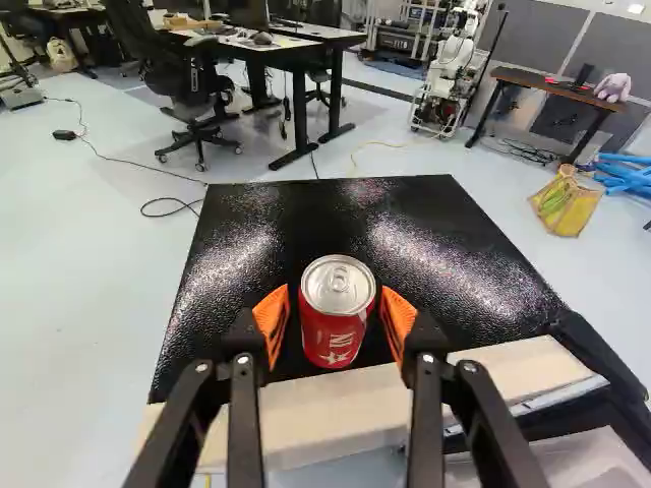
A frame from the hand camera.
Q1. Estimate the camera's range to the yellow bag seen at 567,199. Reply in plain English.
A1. The yellow bag seen at 567,199 sits 159.6 centimetres from the camera.

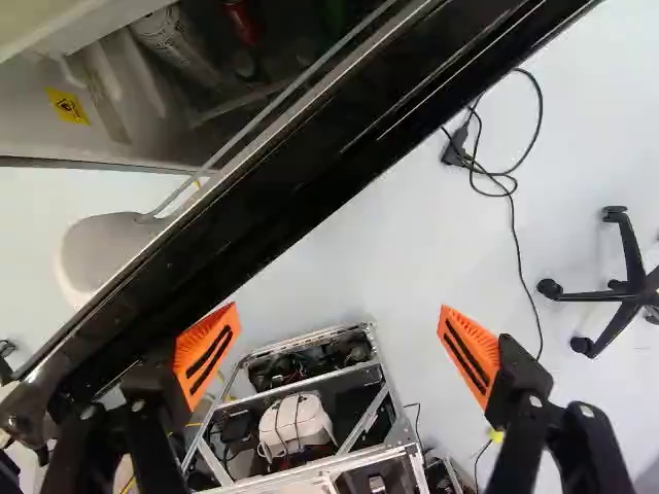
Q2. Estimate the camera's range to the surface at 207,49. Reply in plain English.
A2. The surface at 207,49 sits 36.2 centimetres from the camera.

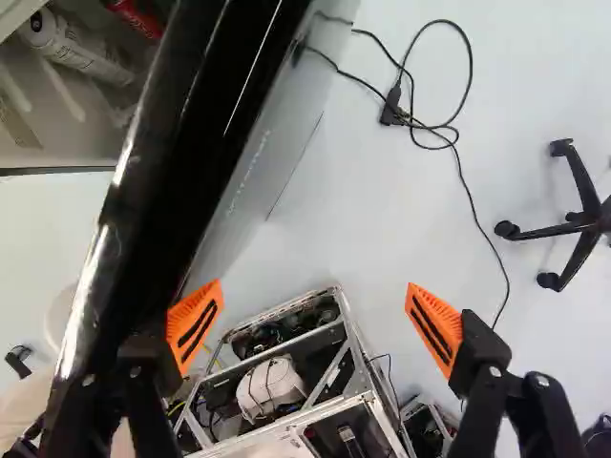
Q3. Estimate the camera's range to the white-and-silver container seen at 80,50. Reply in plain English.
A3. The white-and-silver container seen at 80,50 sits 30.2 centimetres from the camera.

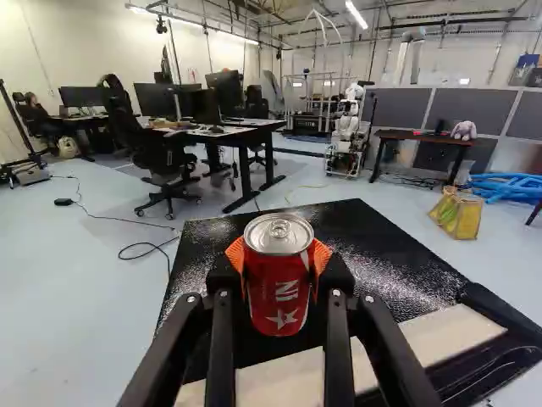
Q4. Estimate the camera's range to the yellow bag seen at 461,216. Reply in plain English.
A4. The yellow bag seen at 461,216 sits 167.4 centimetres from the camera.

